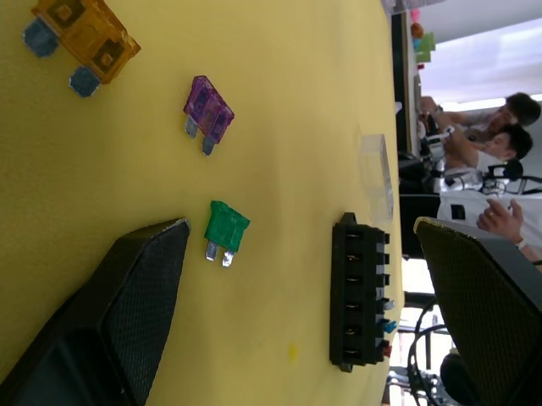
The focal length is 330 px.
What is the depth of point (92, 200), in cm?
7.0
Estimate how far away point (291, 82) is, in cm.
17.1
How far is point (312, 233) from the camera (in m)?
0.192
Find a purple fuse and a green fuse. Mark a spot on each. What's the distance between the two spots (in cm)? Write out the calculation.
Purple fuse: at (207, 110), depth ≈ 10.3 cm
Green fuse: at (226, 226), depth ≈ 11.2 cm
Gap in the image plane ≈ 3.7 cm
Depth gap = 11.2 − 10.3 = 0.9 cm
Straight-line distance = √(gap in the image plane² + depth gap²) = √(3.7² + 0.9²) = 3.8 cm
